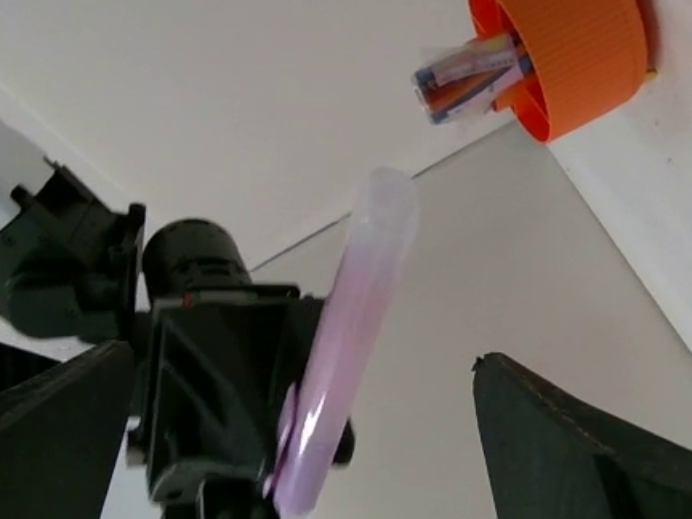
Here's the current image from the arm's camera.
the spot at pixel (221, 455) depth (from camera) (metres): 0.213
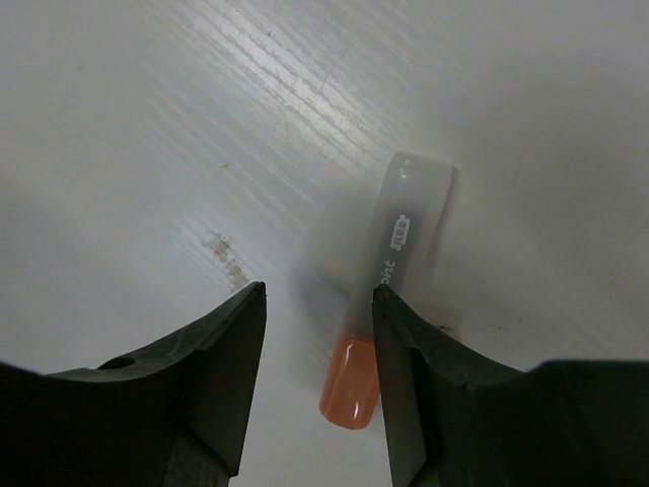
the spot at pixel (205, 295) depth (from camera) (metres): 0.183
